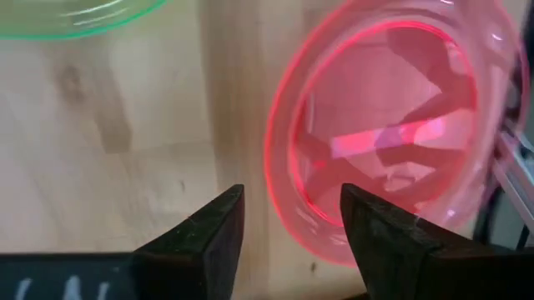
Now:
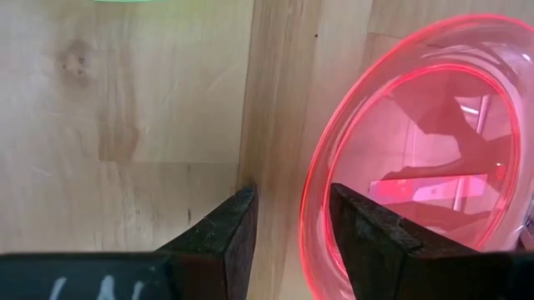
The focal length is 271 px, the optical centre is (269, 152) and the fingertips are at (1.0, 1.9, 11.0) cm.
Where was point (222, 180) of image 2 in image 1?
[200, 153]
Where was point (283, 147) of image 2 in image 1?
[246, 120]
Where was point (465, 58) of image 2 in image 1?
[398, 15]
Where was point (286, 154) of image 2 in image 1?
[251, 124]
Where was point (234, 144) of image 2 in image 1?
[203, 125]
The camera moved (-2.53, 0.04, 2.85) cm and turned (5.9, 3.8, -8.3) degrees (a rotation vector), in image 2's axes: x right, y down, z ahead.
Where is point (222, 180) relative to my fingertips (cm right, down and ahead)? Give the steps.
Match in image 1: (200, 153)
Lens distortion: small
With the camera's turn undone = (200, 153) rotated by (-5.9, -3.8, 8.3) degrees = (179, 170)
Disparity in x = 179 - 222 = -43 px
Pixels from centre = 179 - 269 = -90 px
Depth = (focal length × move right - pixels from centre × move ahead) / disparity = (271 × (-2.53) - (-90) × 2.85) / (-43) = (-685.63 - (-256.5)) / (-43) = -429.13 / (-43) = 10.0 cm
Right of the camera = (x - centre x) × depth / focal length = (222 - 269) × 10.0 / 271 = -1.7 cm
Down from the camera = (y - centre y) × depth / focal length = (180 - 152) × 10.0 / 271 = 1.0 cm
Offset = (right, down, depth) - fingertips = (-1.7, 1.0, 10.0) - (1.0, 1.9, 11.0) = (-2.7, -0.9, -1.0) cm
Between the fingers? maybe
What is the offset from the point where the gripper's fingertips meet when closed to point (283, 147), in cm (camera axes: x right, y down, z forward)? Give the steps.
Match in image 1: (246, 120)
Lens distortion: small
With the camera's turn undone = (246, 120) rotated by (-5.9, -3.8, 8.3) degrees = (231, 144)
Disparity in x = 231 - 283 = -52 px
Pixels from centre = 231 - 269 = -38 px
Depth = (focal length × move right - pixels from centre × move ahead) / disparity = (271 × (-2.53) - (-38) × 2.85) / (-52) = (-685.63 - (-108.3)) / (-52) = -577.33 / (-52) = 11.1 cm
Right of the camera = (x - centre x) × depth / focal length = (283 - 269) × 11.1 / 271 = 0.6 cm
Down from the camera = (y - centre y) × depth / focal length = (147 - 152) × 11.1 / 271 = -0.2 cm
Offset = (right, down, depth) - fingertips = (0.6, -0.2, 11.1) - (1.0, 1.9, 11.0) = (-0.4, -2.1, 0.1) cm
Between the fingers? no
